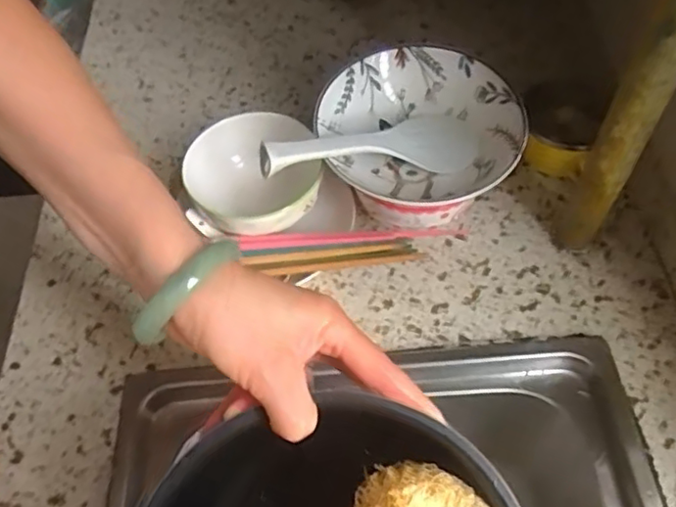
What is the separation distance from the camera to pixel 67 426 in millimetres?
508

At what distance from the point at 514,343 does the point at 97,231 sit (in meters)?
0.350

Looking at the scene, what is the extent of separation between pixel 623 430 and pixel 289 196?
334mm

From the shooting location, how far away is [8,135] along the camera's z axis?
1.044ft

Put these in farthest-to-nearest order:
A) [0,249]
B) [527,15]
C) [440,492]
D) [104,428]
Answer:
[0,249] → [527,15] → [104,428] → [440,492]

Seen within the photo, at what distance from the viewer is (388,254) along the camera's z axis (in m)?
0.540

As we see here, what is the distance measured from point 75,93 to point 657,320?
47.6 cm

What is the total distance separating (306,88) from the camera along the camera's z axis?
0.713m

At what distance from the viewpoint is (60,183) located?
31.8 centimetres

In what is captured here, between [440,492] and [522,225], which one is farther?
[522,225]

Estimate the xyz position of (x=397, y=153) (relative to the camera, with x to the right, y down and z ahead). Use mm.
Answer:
(50, -84, 531)

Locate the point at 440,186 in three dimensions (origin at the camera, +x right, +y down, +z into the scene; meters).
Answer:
(0.089, -0.058, 0.549)

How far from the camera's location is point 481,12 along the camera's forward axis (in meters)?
0.787

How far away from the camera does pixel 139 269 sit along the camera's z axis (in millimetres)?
304

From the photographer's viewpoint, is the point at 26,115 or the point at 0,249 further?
the point at 0,249

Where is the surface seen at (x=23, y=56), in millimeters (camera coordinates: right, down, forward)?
(-156, -98, 313)

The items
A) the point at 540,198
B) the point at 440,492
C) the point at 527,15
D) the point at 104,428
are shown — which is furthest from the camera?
the point at 527,15

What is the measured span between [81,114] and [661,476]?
0.460 metres

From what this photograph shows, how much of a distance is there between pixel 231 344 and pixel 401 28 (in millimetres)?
567

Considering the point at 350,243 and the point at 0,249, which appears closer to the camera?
the point at 350,243

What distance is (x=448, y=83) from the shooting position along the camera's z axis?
57.7 centimetres

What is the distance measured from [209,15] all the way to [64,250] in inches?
14.44

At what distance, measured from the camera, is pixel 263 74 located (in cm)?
72.3
